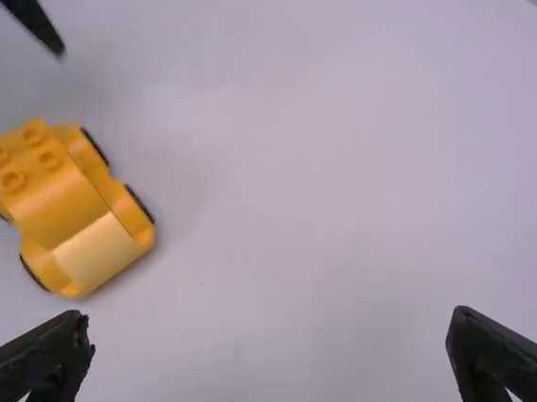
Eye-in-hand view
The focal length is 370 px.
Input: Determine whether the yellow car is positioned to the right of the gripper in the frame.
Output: No.
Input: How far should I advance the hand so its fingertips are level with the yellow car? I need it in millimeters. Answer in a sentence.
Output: The yellow car lies ahead of the gripper tips, along the gripper axis, by 76 mm.
